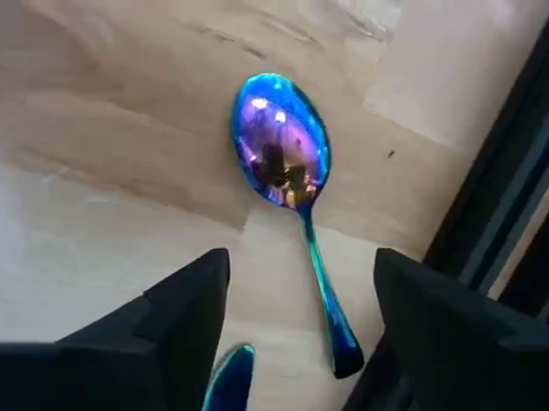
In the pointing direction, the distance still to close between the jaws and the iridescent blue-purple spoon at pixel (281, 144) is 26 mm.
To center the iridescent blue-purple spoon at pixel (281, 144) on the tool axis, the gripper moves 9 mm to the left and 32 mm up.
